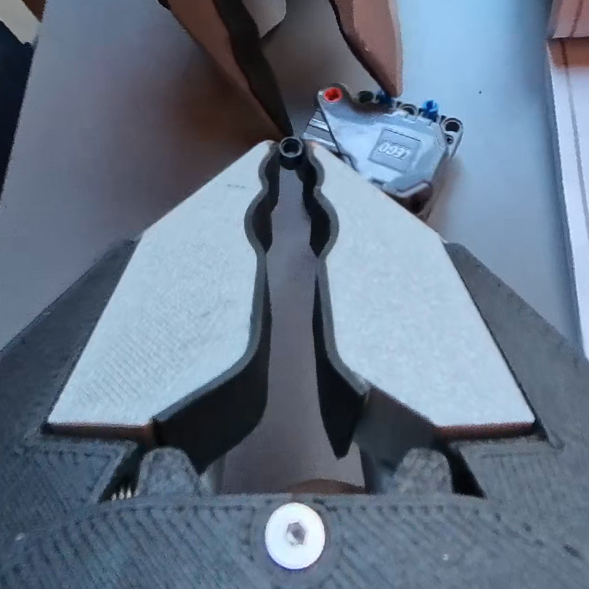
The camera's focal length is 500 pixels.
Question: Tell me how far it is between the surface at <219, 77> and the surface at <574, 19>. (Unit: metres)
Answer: The 3D distance between the surface at <219, 77> and the surface at <574, 19> comes to 0.137 metres.

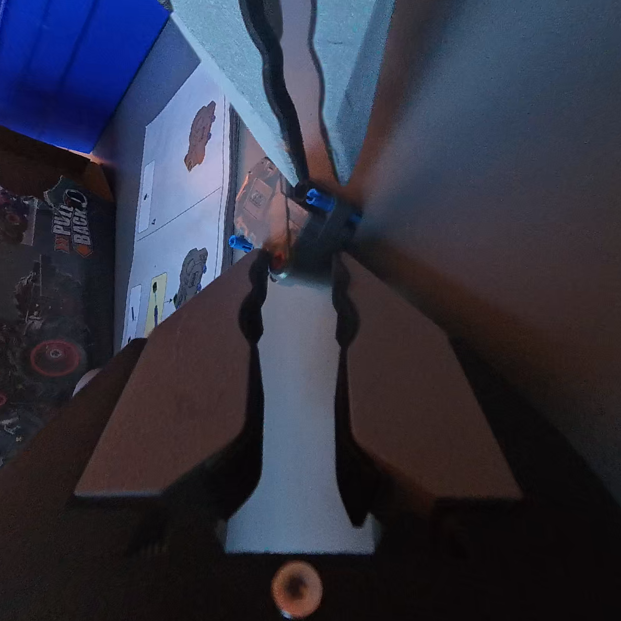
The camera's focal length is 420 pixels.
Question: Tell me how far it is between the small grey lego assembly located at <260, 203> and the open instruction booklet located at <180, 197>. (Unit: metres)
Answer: The 3D distance between the small grey lego assembly located at <260, 203> and the open instruction booklet located at <180, 197> comes to 0.123 metres.

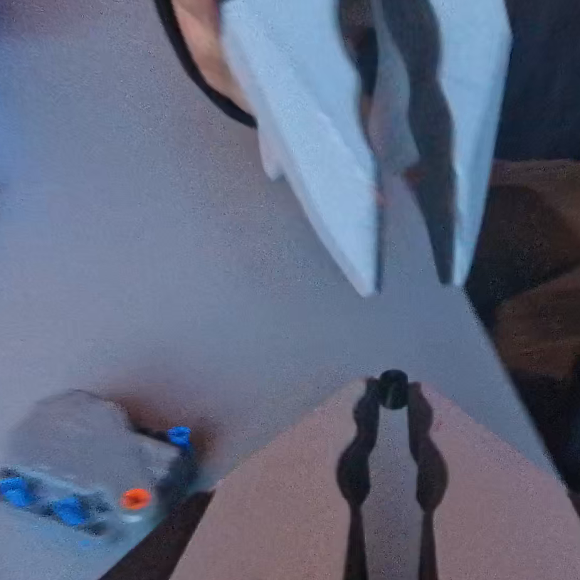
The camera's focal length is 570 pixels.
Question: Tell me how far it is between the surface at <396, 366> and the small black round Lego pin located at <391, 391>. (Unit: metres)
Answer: The 3D distance between the surface at <396, 366> and the small black round Lego pin located at <391, 391> comes to 0.088 metres.

